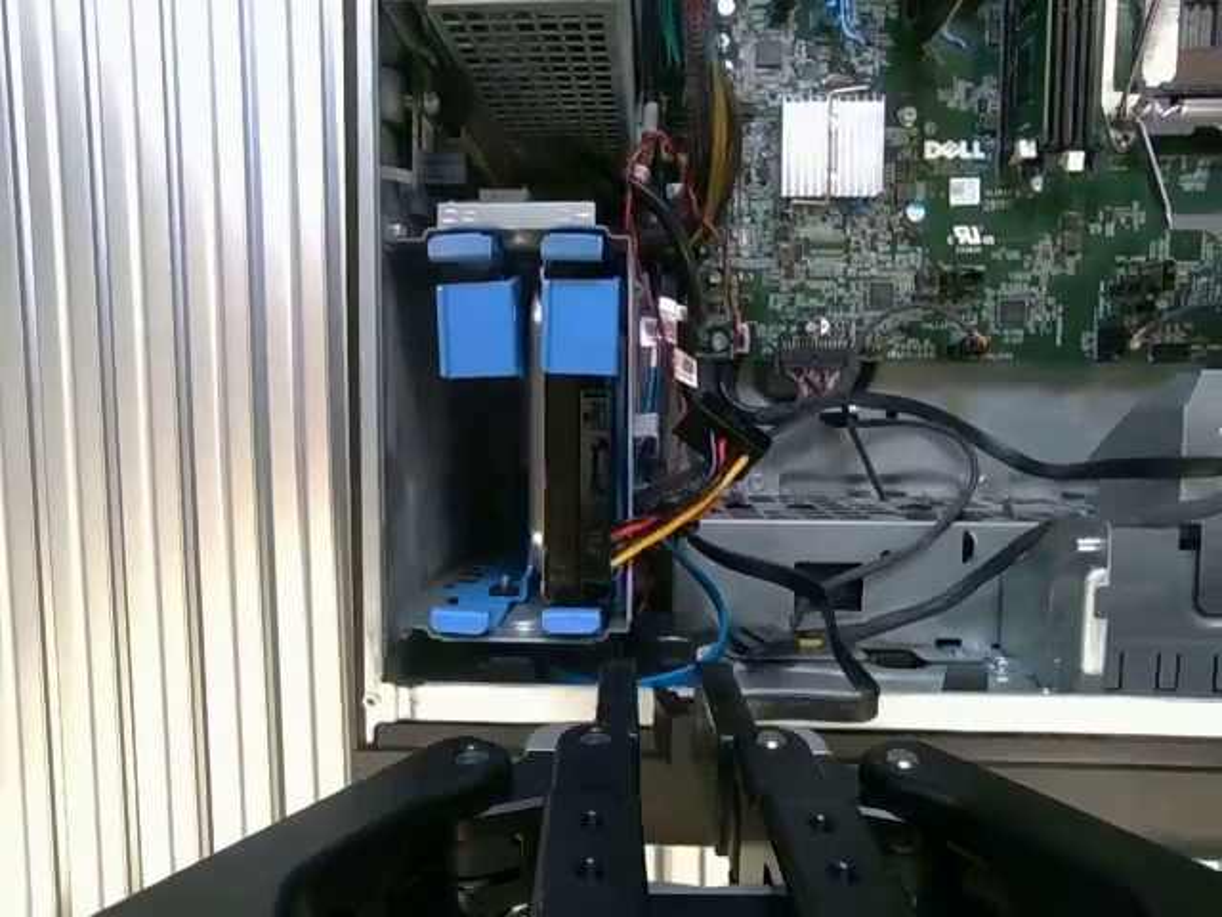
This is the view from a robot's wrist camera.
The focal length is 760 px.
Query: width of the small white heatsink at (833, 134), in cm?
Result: Approximately 4.4 centimeters.
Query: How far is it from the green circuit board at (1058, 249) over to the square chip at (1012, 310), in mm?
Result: Approximately 33 millimeters.
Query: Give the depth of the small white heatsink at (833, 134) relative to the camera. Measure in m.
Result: Approximately 0.329 meters.
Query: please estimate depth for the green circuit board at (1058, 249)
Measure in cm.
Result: Approximately 33.4 centimeters.
